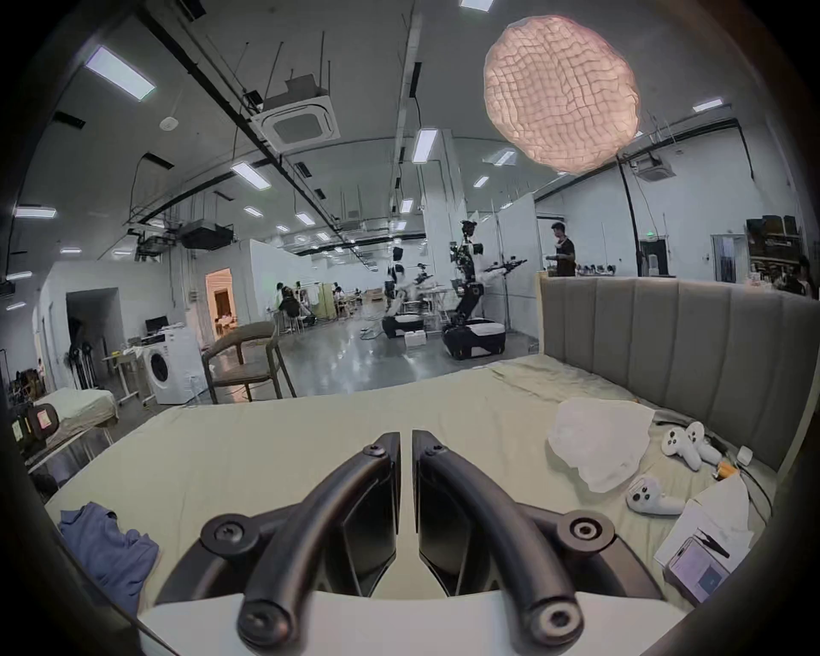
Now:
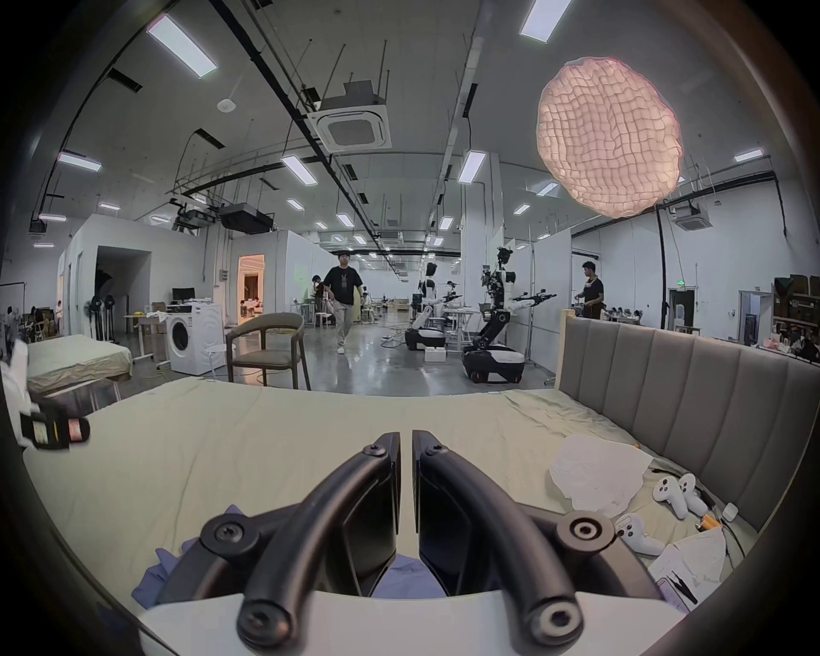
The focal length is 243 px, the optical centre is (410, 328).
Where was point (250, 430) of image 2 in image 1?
[236, 451]
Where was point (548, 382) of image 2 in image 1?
[532, 348]
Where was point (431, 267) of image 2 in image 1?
[398, 252]
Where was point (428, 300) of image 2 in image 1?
[400, 285]
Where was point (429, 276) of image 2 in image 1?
[397, 260]
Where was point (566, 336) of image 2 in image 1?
[543, 299]
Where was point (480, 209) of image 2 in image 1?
[439, 187]
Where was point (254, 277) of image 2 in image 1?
[223, 293]
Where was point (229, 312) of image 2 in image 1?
[205, 334]
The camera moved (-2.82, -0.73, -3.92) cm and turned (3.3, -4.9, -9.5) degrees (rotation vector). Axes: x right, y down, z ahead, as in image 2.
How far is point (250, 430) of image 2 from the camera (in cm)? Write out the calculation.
Match in image 1: (236, 451)
Lens distortion: too large to triangulate
Depth: about 61.3 cm
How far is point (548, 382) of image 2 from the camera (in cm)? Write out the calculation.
Match in image 1: (532, 348)
Lens distortion: too large to triangulate
Depth: about 245.9 cm
